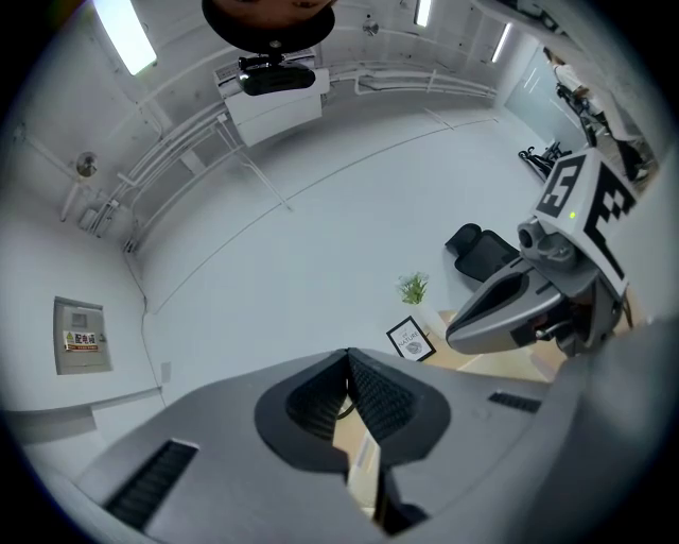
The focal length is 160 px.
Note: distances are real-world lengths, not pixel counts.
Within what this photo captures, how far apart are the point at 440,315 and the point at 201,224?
199.5cm

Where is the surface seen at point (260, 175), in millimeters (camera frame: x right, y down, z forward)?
(-697, -826, 1188)

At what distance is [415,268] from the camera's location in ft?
3.416

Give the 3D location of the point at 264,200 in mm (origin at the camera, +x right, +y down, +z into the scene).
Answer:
(-626, -581, 1184)

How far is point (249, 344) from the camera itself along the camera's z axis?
0.918m

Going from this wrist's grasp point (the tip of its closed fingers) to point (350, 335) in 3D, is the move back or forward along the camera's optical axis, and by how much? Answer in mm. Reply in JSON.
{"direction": "forward", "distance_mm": 828}

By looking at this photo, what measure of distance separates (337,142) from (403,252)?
4.232 ft

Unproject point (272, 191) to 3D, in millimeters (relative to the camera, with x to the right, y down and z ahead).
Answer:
(-574, -662, 1202)

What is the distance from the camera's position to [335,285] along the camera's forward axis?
1015mm

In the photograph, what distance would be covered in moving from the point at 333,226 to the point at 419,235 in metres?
0.636

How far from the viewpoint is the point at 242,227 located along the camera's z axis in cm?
112.2

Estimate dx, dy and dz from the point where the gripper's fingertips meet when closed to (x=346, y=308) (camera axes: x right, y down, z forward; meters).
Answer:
(0.027, 0.182, 0.868)

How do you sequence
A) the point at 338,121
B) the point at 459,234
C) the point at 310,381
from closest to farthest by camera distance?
the point at 310,381 → the point at 459,234 → the point at 338,121

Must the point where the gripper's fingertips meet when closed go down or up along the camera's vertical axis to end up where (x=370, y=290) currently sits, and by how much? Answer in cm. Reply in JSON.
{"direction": "down", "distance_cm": 7.2}

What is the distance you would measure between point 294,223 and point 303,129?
1307 millimetres

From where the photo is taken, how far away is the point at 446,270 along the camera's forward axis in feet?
3.396

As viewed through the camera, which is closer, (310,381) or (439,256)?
(310,381)

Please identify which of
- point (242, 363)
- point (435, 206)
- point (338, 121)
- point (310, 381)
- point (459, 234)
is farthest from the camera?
point (338, 121)

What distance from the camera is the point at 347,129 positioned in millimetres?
1437

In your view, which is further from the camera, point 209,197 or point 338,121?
point 338,121

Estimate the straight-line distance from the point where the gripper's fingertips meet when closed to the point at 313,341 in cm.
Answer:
92.1

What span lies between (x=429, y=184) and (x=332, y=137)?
1086mm

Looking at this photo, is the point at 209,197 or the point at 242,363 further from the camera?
the point at 209,197

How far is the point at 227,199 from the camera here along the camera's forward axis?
46.91 inches

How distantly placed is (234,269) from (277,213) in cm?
53.0

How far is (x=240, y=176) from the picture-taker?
125.5cm

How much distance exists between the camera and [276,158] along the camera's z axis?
4.330 feet
